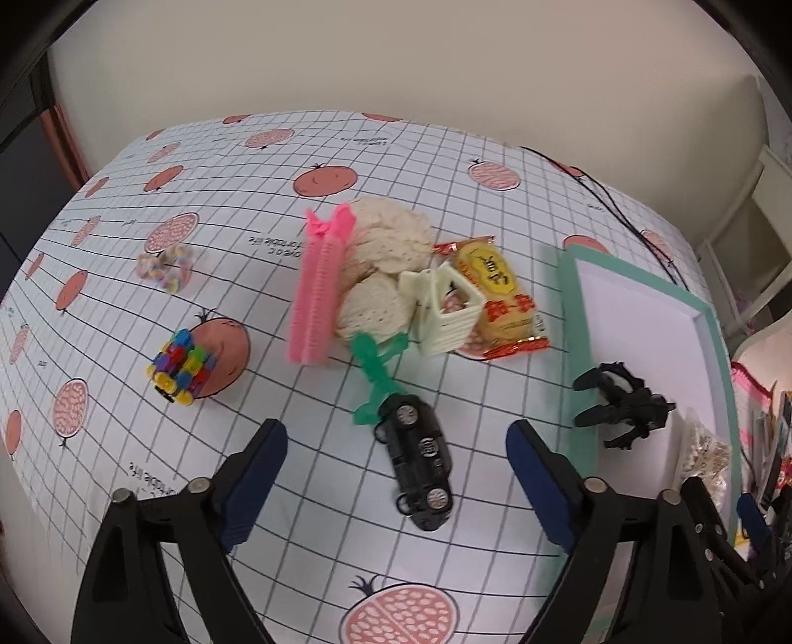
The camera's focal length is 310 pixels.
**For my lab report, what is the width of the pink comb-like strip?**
1.0 in.

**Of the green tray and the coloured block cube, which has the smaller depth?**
The coloured block cube.

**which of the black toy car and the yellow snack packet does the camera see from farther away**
The yellow snack packet.

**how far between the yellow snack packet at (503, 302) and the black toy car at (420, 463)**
4.5 in.

